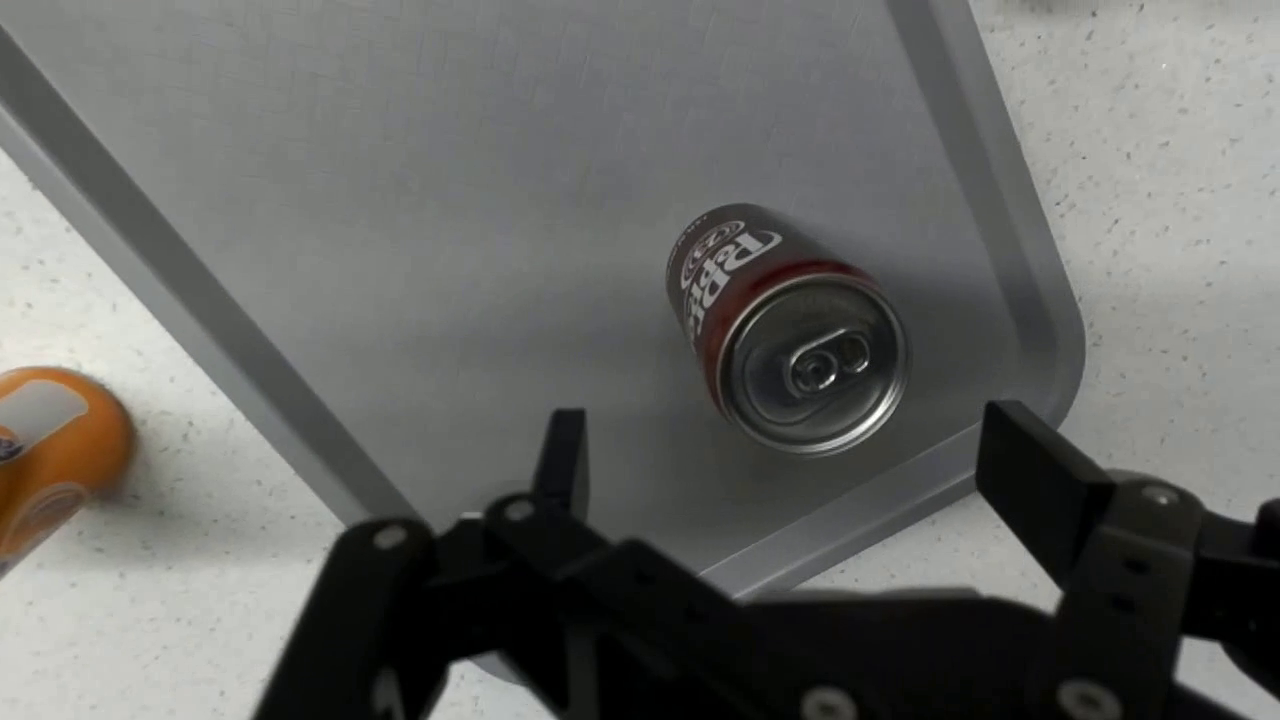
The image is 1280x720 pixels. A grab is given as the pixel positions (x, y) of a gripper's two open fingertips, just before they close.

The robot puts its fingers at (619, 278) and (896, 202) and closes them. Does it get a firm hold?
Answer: No

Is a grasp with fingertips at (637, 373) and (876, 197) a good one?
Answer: Yes

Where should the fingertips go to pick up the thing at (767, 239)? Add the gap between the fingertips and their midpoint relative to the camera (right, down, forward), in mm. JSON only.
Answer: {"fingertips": [[683, 407], [887, 250]], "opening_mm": 78, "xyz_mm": [42, -6, 225]}

